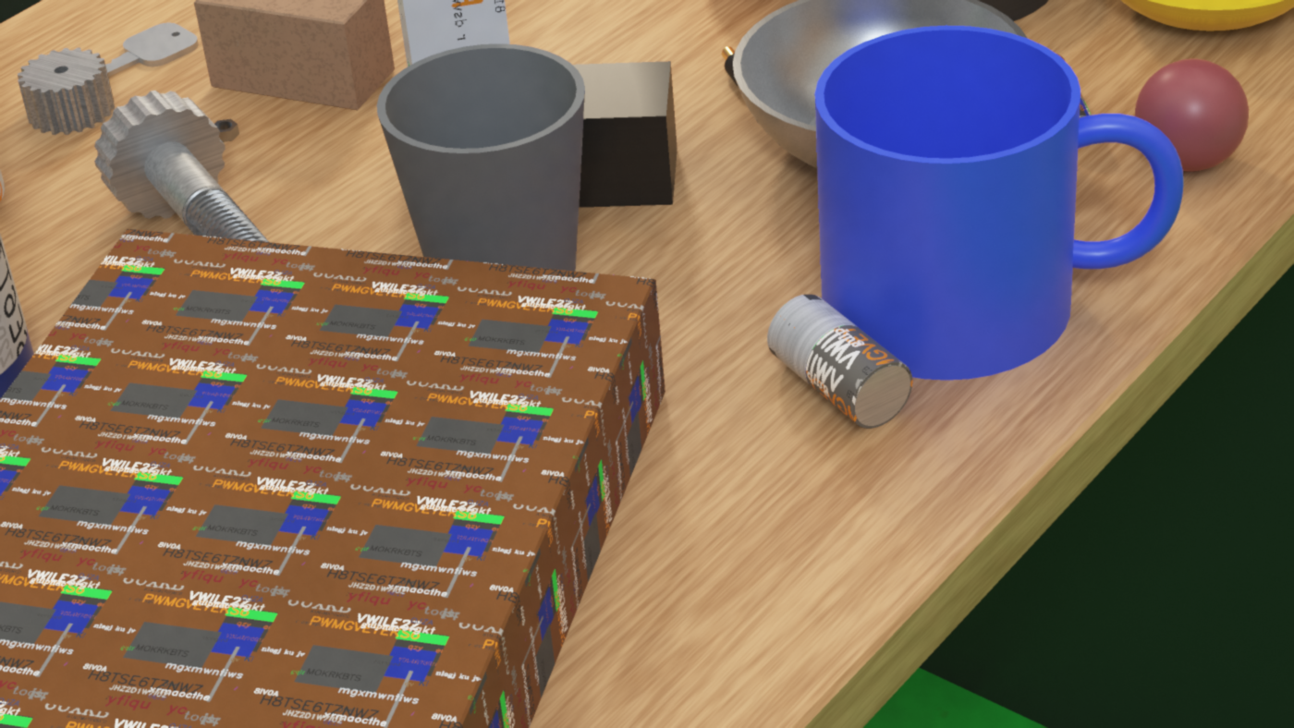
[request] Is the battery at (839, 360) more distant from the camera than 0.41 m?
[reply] yep
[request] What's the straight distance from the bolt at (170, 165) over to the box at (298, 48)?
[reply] 0.103 m
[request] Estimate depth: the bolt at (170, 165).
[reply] 0.928 m
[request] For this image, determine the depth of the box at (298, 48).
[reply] 1.006 m
